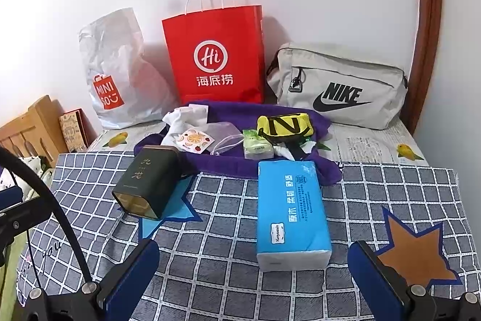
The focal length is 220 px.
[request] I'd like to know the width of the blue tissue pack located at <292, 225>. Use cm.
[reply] roughly 8.3 cm
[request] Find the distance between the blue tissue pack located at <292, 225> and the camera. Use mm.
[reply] roughly 256 mm
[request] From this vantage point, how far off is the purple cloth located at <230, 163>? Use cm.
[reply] roughly 38.4 cm
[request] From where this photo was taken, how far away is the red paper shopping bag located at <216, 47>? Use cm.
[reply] roughly 45.6 cm
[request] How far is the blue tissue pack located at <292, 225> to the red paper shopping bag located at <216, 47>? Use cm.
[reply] roughly 43.4 cm
